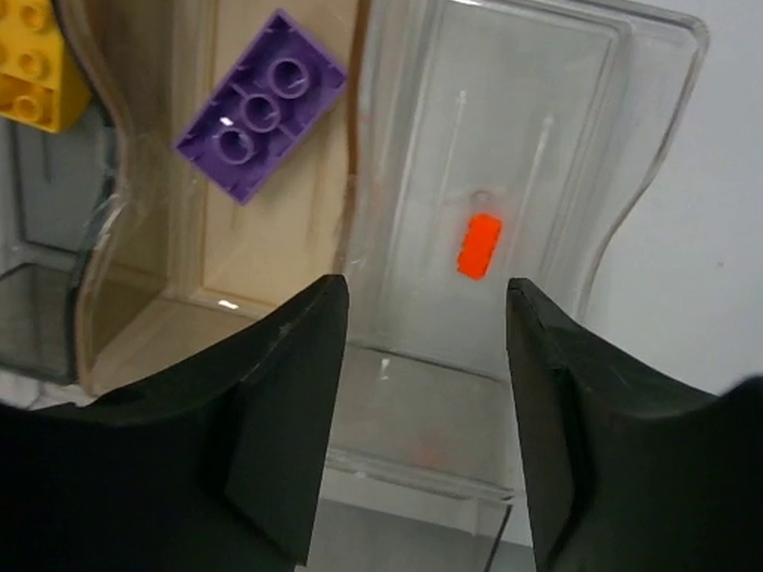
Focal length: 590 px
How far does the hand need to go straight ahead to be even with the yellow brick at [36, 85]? Approx. 8.7 cm.
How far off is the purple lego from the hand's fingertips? 9.3 cm.
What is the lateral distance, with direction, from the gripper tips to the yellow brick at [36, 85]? I'd say 14.1 cm to the left.
